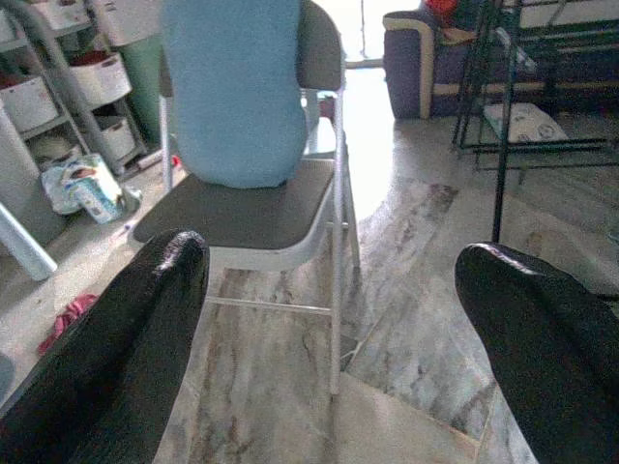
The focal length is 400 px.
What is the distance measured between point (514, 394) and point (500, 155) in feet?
3.002

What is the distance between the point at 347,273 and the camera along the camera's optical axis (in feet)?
3.708

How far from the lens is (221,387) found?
0.898 meters

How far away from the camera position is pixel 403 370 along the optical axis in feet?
2.870

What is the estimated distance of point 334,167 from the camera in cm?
79.2

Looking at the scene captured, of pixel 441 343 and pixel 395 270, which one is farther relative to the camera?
pixel 395 270

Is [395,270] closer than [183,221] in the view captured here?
No

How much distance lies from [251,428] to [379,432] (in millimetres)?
263

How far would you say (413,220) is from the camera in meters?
1.276

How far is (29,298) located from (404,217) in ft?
4.024

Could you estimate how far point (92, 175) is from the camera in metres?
1.453

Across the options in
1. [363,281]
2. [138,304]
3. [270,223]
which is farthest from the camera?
[363,281]

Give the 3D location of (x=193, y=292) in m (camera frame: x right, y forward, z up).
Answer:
(-0.027, 0.089, -0.014)

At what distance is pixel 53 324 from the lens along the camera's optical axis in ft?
3.703

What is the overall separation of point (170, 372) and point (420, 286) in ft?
3.402

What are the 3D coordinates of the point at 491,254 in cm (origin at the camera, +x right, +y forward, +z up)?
(4.0, 8.8, -0.5)

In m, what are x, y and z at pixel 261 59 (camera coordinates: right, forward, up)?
(-0.093, 0.719, 0.316)

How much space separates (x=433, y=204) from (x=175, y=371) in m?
1.330

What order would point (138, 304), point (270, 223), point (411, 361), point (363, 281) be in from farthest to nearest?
point (363, 281)
point (411, 361)
point (270, 223)
point (138, 304)

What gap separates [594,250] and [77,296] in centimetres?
151.0

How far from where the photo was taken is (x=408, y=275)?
1.097m

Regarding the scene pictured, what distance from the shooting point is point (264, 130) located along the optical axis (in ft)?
2.484
